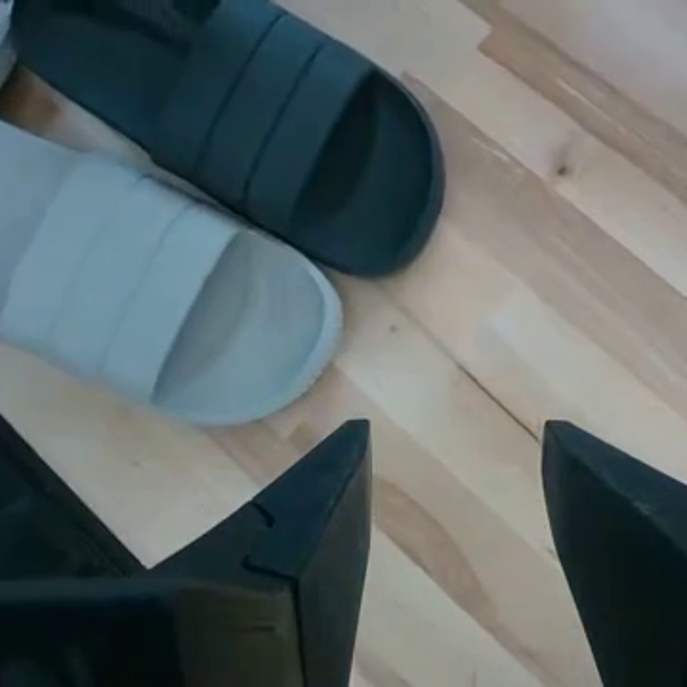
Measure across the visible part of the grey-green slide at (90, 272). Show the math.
Physical span ~ 8.9 cm
Edge pixels: (48, 357), (140, 172)
Span in pixels = sqrt((140 - 48)**2 + (357 - 172)**2) = 207 px
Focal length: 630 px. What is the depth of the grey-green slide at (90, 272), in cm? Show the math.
Distance = focal length * physical span / span in pixels = 630 * 8.9 / 207 = 27.1 cm
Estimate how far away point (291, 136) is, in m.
0.269
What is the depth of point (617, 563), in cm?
8.0
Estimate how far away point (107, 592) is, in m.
0.035
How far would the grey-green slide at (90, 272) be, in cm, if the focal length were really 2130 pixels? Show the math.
Distance = focal length * physical span / span in pixels = 2130 * 8.9 / 207 = 91.6 cm
